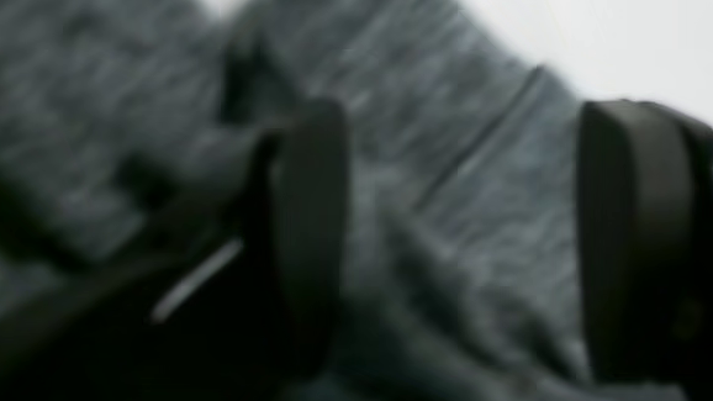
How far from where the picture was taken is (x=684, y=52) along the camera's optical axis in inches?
7.85

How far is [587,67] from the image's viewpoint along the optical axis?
0.186 m

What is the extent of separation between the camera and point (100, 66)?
0.449ft

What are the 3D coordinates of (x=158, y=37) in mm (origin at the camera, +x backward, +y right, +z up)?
(-142, -38, 33)

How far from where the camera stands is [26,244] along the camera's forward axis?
134 millimetres

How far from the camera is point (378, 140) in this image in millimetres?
158

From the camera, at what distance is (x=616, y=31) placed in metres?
0.190

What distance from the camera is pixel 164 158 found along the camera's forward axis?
0.140 m

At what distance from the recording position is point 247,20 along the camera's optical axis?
150 mm

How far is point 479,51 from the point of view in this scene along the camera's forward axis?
16.7cm
